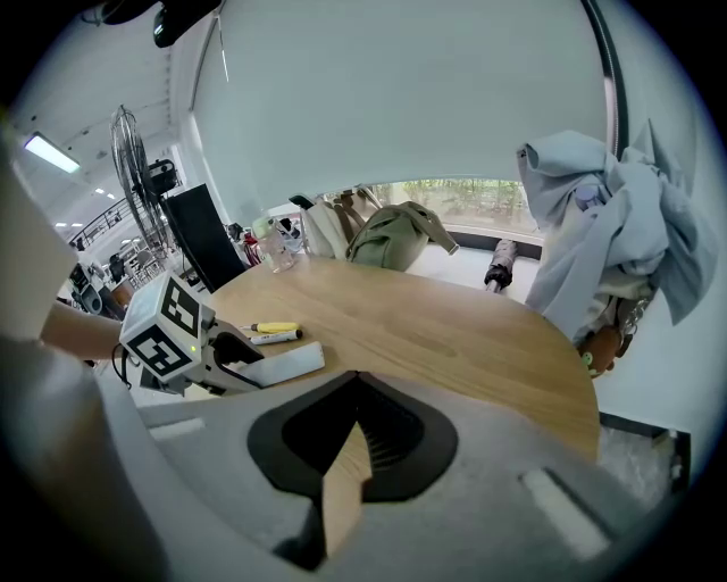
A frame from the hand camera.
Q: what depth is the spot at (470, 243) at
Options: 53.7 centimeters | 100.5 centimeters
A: 53.7 centimeters
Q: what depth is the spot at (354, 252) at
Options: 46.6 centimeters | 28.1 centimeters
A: 46.6 centimeters
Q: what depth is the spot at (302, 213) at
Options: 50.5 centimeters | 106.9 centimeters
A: 50.5 centimeters
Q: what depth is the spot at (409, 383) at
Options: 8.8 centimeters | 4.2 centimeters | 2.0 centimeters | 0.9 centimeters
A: 8.8 centimeters
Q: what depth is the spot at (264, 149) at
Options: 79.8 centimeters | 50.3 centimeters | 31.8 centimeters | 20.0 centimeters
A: 79.8 centimeters
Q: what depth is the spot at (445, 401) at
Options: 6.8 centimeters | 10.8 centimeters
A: 6.8 centimeters
